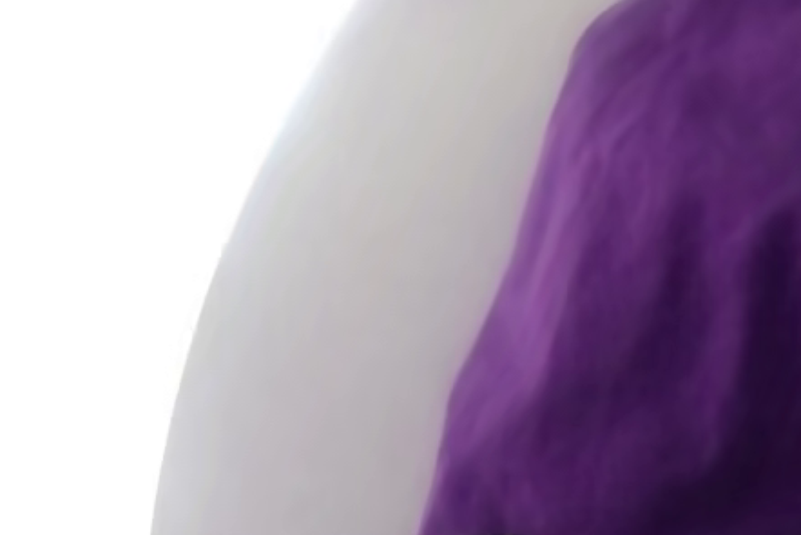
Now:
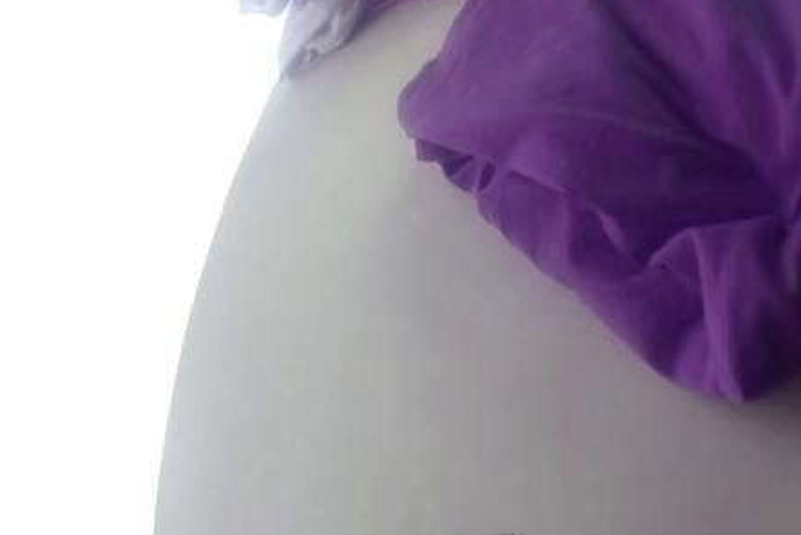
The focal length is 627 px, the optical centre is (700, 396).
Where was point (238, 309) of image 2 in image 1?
[304, 269]
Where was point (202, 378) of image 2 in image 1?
[235, 358]
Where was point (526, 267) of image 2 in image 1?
out of view
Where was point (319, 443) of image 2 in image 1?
out of view
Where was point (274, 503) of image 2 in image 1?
out of view
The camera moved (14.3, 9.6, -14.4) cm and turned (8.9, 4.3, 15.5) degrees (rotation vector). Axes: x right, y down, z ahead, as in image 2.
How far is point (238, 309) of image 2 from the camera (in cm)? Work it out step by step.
Same point in image 1: (304, 269)
Lens distortion: too large to triangulate
Estimated depth ≈ 37.2 cm
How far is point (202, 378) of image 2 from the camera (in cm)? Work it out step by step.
Same point in image 1: (235, 358)
Lens distortion: too large to triangulate
Estimated depth ≈ 36.9 cm
